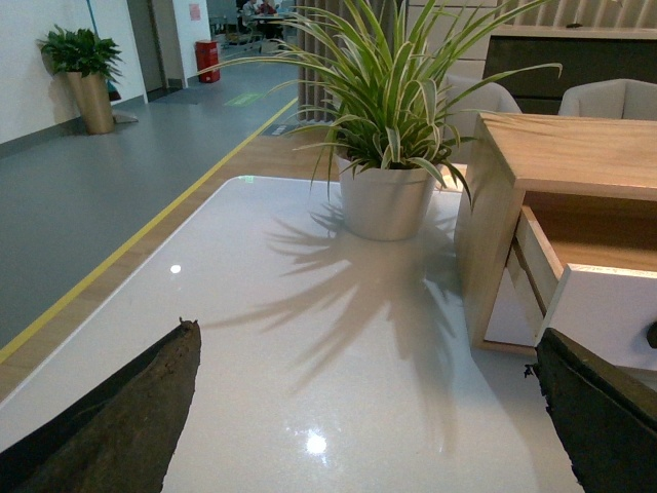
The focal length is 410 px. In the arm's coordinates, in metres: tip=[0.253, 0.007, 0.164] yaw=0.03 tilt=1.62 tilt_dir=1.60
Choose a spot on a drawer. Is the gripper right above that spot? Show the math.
Drawer: pixel (605, 318)
Where the gripper would land: below the image
Offset right in the image ≈ 0.179 m
Offset up in the image ≈ 0.139 m
Image right, in the arm's axes = (cos(yaw), sin(yaw)) = (cos(0.03), sin(0.03)) = (1.000, 0.030)
Image up, in the arm's axes = (-sin(yaw), cos(yaw)) = (-0.030, 1.000)
Move = offset right * image right + offset up * image up = 0.179 * (1.000, 0.030) + 0.139 * (-0.030, 1.000) = (0.175, 0.144) m
New position = tip + move = (0.253, 0.007) + (0.175, 0.144) = (0.428, 0.151) m
Length of the move = sqrt(0.175^2 + 0.144^2) = 0.227 m
Lined up (within 0.02 m)? 0.227 >= 0.02, so no
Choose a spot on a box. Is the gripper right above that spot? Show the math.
Box: pixel (576, 154)
Where the gripper would land: below the image
Offset right in the image ≈ 0.245 m
Offset up in the image ≈ 0.326 m
Image right, in the arm's axes = (cos(yaw), sin(yaw)) = (cos(0.03), sin(0.03)) = (1.000, 0.030)
Image up, in the arm's axes = (-sin(yaw), cos(yaw)) = (-0.030, 1.000)
Move = offset right * image right + offset up * image up = 0.245 * (1.000, 0.030) + 0.326 * (-0.030, 1.000) = (0.235, 0.333) m
New position = tip + move = (0.253, 0.007) + (0.235, 0.333) = (0.488, 0.340) m
Length of the move = sqrt(0.235^2 + 0.333^2) = 0.408 m
Lined up (within 0.02 m)? 0.408 >= 0.02, so no
